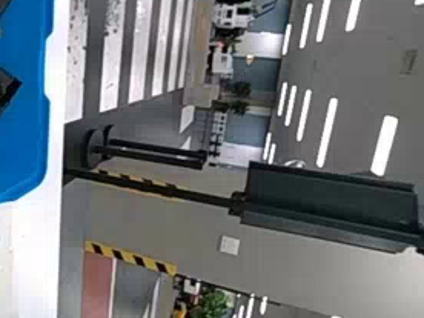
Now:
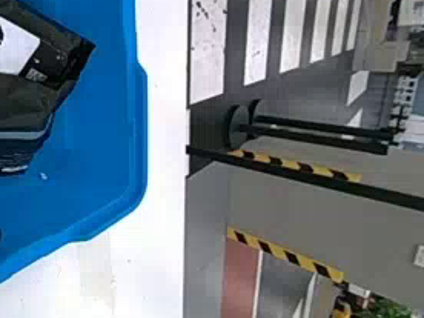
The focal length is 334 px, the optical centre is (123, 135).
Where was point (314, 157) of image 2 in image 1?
[153, 173]
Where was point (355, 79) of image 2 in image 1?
[185, 111]
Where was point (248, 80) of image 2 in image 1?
[102, 108]
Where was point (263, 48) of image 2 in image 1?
[115, 81]
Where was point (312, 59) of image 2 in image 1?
[153, 93]
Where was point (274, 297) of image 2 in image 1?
[125, 306]
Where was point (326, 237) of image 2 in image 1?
[164, 239]
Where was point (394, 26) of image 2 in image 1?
[210, 72]
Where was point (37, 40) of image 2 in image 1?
out of view
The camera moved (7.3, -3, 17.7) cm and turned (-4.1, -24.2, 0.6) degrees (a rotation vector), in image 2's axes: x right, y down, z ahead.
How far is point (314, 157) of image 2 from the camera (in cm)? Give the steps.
Match in image 1: (153, 173)
Lens distortion: small
Without the rotation = (153, 173) rotated by (4.1, 24.2, -0.6) degrees = (310, 151)
Shift in y = 151 - 157 = -6 px, too small to triangulate
Estimated depth ≈ 226.0 cm
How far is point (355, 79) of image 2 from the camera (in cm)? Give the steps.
Match in image 1: (185, 111)
Lens distortion: small
Without the rotation = (185, 111) rotated by (4.1, 24.2, -0.6) degrees = (355, 78)
Shift in y = 78 - 79 = -1 px, too small to triangulate
Estimated depth ≈ 586.7 cm
